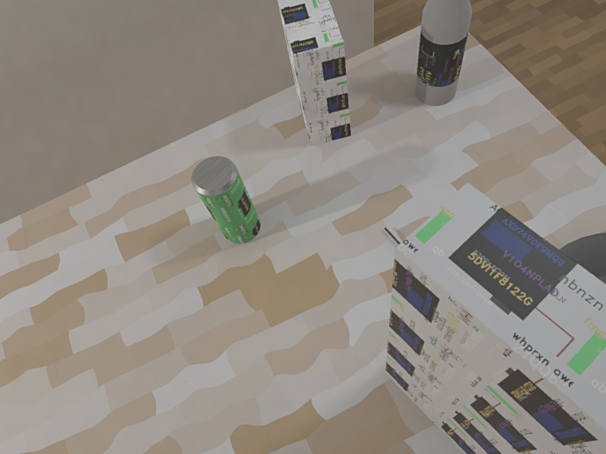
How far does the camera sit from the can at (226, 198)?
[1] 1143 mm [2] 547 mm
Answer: [2]
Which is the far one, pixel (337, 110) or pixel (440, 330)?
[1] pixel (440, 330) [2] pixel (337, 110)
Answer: [2]
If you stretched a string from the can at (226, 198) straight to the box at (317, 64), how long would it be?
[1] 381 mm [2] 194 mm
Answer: [2]
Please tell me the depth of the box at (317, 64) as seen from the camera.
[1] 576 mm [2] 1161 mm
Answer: [1]
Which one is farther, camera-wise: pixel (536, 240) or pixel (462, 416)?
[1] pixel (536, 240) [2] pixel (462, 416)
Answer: [2]
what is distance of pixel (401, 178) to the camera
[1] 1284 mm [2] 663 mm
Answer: [2]
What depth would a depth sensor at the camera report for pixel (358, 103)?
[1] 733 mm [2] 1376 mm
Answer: [1]
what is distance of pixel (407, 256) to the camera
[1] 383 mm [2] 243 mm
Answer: [2]
